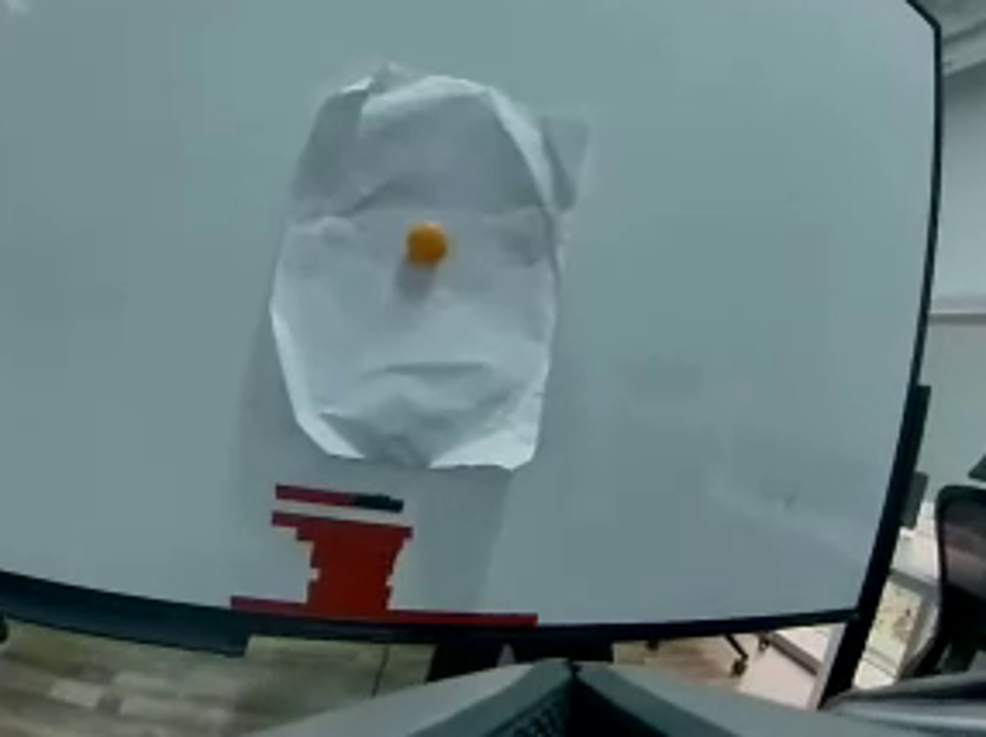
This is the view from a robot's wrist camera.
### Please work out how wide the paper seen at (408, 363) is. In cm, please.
20.7 cm.

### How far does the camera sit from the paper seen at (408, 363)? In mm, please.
367 mm.

